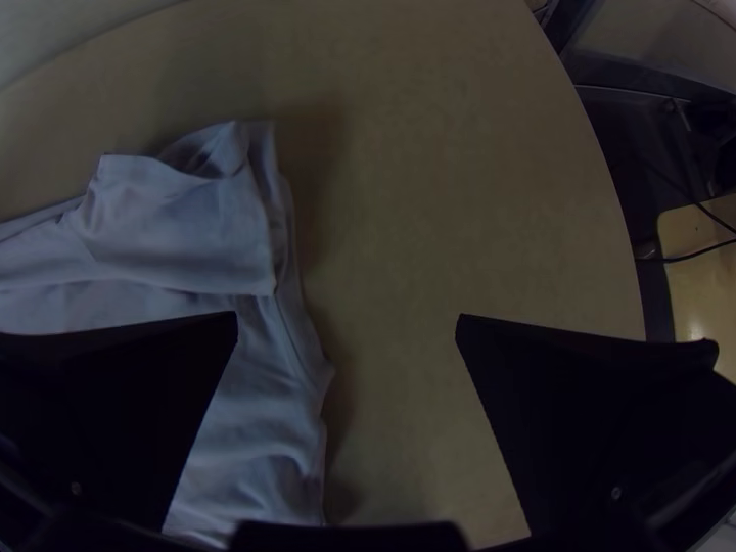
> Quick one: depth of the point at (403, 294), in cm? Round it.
approximately 26 centimetres
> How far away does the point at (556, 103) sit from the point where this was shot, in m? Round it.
approximately 0.29 metres
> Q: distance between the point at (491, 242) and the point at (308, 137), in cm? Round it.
approximately 17 centimetres
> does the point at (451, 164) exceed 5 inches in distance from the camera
yes
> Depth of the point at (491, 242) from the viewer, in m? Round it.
approximately 0.27 metres
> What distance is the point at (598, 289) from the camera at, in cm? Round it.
approximately 27 centimetres
